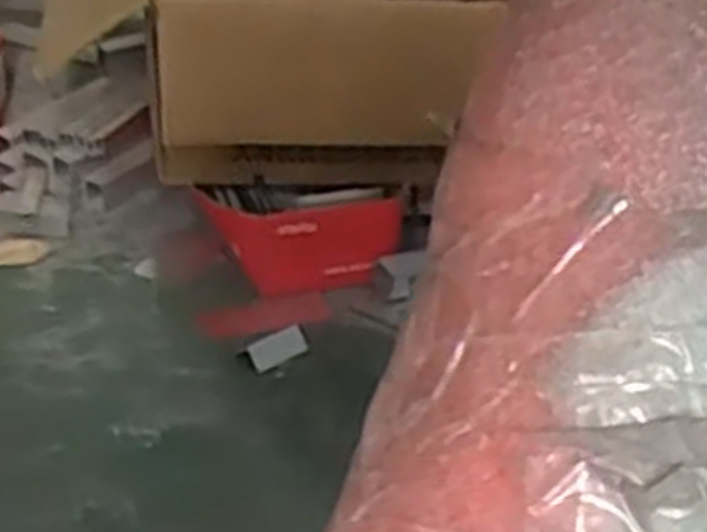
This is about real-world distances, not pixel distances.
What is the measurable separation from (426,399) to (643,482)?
31 mm

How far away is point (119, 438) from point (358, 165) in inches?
17.43

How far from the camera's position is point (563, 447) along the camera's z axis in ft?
0.514

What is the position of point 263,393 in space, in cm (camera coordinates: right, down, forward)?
(-9.6, 13.7, 127.4)

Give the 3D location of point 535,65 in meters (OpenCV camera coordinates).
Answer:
(0.025, -0.028, 0.172)

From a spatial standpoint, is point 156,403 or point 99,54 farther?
point 99,54

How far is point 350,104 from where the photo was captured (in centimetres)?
128.2

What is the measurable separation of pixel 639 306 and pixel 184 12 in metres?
1.064

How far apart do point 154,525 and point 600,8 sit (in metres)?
0.972

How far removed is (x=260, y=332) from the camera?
4.445ft

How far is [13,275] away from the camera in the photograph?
1384 millimetres

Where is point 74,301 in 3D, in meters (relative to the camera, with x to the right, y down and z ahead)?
(-0.321, 0.041, 1.372)

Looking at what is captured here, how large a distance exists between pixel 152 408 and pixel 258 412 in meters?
0.110

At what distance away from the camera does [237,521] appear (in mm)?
1086

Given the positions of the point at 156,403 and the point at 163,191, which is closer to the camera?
the point at 156,403

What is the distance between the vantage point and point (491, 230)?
16.9 centimetres

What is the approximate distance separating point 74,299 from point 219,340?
181 millimetres

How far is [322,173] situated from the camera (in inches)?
55.99

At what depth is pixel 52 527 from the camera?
1055 mm

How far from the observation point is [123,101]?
162.3 cm
